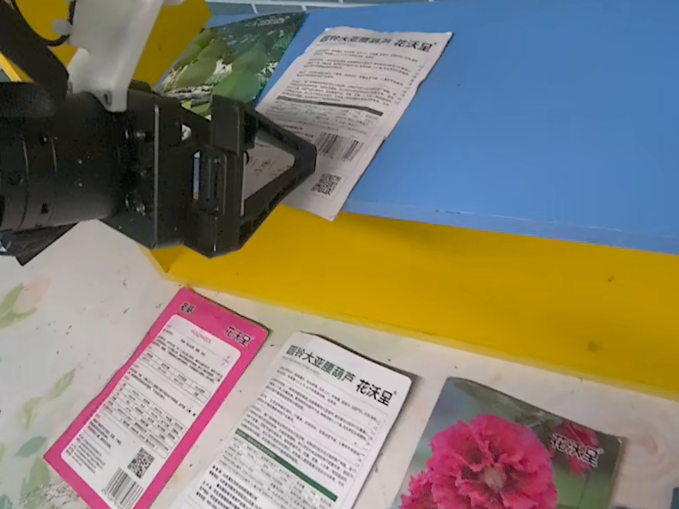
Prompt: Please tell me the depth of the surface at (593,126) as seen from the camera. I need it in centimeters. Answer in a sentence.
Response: The surface at (593,126) appears at a camera distance of 32.9 centimeters.

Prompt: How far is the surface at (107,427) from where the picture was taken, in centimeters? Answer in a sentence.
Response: The surface at (107,427) is at a depth of 47.5 centimeters.

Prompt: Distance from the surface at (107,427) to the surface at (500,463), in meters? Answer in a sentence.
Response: The Euclidean distance from the surface at (500,463) to the surface at (107,427) measures 0.306 meters.

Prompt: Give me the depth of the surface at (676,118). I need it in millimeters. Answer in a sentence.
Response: The distance from the camera to the surface at (676,118) is 315 millimeters.

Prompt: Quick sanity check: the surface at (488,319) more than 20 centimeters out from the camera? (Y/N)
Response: Y

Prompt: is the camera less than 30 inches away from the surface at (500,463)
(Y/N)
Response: Y

